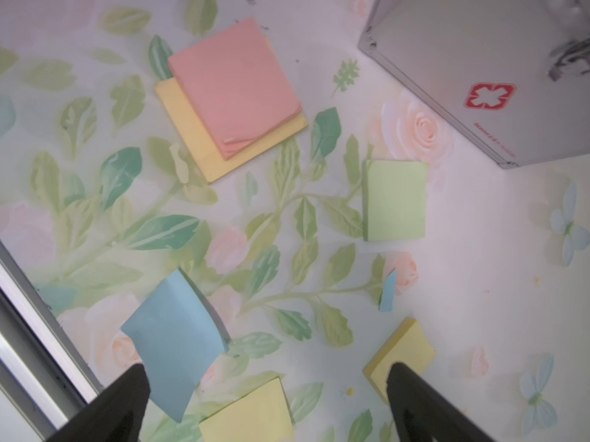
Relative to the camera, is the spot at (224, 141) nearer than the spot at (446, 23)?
Yes

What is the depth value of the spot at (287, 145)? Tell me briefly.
That's 230 mm.

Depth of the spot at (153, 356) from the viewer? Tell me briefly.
Around 184 mm.

